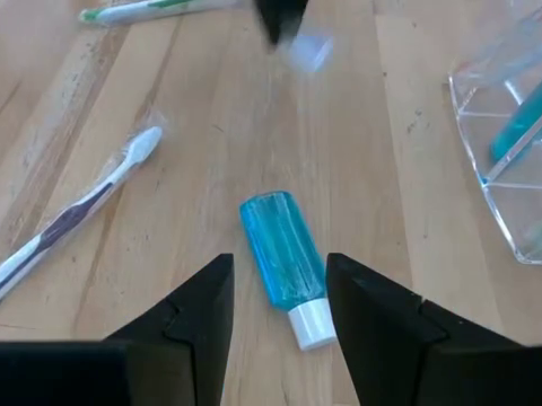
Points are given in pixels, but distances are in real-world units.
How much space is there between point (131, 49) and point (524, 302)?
0.346 metres

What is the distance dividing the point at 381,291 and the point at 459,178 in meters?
0.213

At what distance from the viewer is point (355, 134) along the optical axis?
0.278 m

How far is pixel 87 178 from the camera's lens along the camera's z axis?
240 mm

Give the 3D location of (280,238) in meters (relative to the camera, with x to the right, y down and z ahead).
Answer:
(0.005, 0.020, 0.210)

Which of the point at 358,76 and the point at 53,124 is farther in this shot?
the point at 358,76

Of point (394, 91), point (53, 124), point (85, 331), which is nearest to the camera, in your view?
point (85, 331)

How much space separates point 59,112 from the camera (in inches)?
10.67

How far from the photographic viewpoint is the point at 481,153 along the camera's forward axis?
0.901 feet

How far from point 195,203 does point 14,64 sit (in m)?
0.219

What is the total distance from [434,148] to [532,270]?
0.329 ft

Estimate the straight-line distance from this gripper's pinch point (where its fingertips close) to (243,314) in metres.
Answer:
0.101

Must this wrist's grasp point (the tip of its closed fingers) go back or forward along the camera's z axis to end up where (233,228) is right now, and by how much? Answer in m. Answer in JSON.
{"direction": "forward", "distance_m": 0.119}

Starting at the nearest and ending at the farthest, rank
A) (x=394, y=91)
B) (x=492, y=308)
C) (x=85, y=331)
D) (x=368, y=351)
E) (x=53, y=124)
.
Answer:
(x=368, y=351) < (x=85, y=331) < (x=492, y=308) < (x=53, y=124) < (x=394, y=91)

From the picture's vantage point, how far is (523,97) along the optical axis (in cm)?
31.0

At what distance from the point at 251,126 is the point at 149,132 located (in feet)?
0.246

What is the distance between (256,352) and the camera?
0.190m

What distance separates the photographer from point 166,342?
55 millimetres

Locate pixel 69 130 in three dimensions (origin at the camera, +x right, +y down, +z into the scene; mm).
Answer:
(-151, -55, 262)

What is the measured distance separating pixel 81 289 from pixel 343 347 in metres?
0.165

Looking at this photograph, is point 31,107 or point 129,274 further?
point 31,107

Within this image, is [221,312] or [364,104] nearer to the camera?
[221,312]

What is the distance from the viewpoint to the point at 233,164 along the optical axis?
255 millimetres

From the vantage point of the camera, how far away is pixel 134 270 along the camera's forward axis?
208mm

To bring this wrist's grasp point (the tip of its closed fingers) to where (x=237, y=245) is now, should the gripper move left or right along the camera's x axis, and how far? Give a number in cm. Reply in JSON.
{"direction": "left", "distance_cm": 2.3}

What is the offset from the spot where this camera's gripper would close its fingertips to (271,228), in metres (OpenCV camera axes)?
(-0.003, -0.004, 0.104)

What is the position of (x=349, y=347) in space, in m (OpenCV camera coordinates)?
(0.019, 0.035, 0.089)
